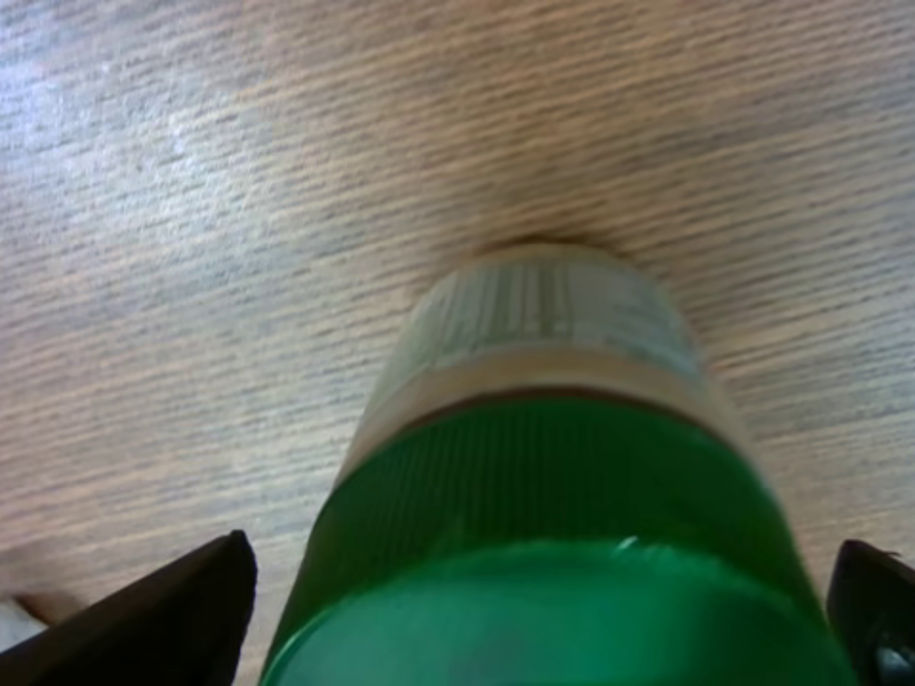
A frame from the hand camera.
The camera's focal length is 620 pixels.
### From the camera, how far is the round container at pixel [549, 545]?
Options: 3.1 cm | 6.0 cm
6.0 cm

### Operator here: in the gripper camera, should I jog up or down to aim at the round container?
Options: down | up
up

